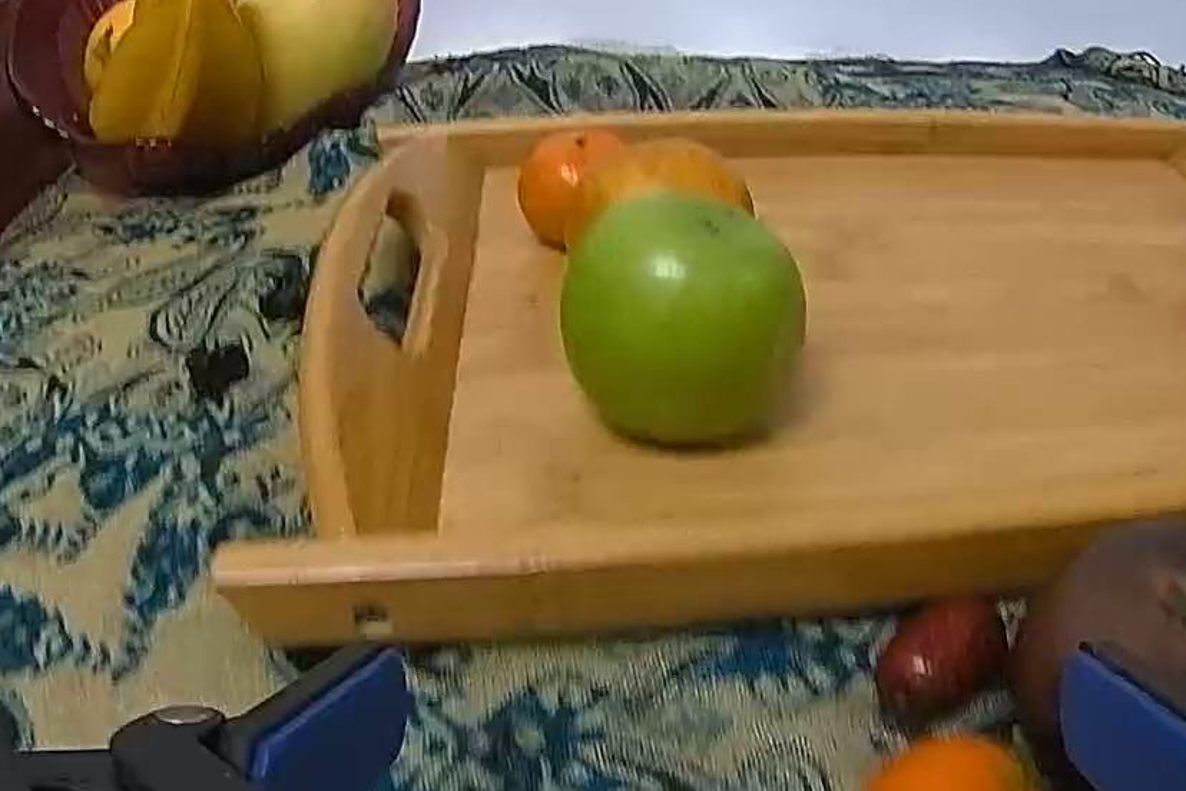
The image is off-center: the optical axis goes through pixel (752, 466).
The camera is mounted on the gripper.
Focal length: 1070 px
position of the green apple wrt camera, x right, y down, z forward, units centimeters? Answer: [-1.2, -1.9, 24.1]
